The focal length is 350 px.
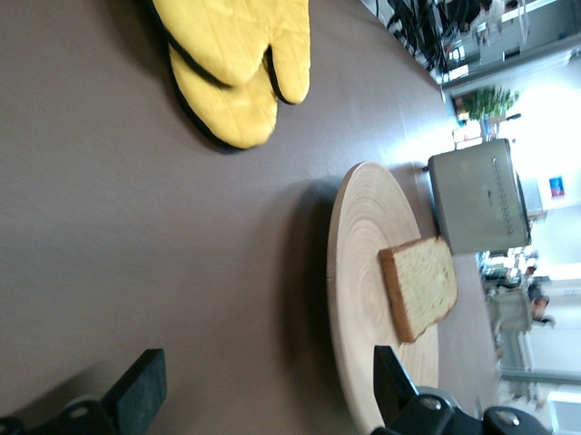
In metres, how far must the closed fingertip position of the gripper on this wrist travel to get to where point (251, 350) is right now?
0.08

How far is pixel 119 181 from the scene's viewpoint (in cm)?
17.7

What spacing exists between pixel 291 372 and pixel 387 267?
19.6 centimetres

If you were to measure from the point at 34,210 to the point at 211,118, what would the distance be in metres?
0.11

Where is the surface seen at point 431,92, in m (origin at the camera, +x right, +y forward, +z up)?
(0.469, 1.187, 0.437)

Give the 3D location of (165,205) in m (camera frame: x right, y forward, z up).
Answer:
(-0.072, 0.198, 0.009)

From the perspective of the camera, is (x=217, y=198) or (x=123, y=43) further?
(x=217, y=198)

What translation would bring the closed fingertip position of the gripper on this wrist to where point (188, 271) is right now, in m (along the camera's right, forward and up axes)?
(-0.050, 0.039, 0.033)

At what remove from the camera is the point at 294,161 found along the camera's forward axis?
12.91 inches

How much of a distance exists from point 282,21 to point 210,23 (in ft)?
0.36

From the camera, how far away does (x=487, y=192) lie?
74.9 cm

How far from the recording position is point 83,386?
14.6 centimetres

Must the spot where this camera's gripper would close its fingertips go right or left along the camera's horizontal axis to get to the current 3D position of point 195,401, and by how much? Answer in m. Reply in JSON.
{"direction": "left", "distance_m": 0.043}

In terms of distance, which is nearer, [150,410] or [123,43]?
[150,410]

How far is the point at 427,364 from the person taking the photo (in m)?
0.46

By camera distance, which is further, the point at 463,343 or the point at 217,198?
the point at 463,343

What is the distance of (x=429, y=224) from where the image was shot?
0.78m

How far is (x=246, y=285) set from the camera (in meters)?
0.24

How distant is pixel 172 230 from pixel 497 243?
75.5 cm

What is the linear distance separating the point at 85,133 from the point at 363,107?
436 millimetres

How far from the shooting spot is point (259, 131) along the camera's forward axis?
10.02 inches

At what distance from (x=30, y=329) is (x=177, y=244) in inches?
3.15

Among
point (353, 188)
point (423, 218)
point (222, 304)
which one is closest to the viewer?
point (222, 304)

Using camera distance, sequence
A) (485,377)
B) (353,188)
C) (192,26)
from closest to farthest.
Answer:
(192,26) < (353,188) < (485,377)

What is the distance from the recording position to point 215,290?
218 millimetres

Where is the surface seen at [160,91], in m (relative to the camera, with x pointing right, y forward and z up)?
(-0.079, 0.209, 0.078)

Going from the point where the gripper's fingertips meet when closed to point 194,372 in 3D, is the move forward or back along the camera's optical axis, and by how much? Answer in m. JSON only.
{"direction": "forward", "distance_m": 0.030}
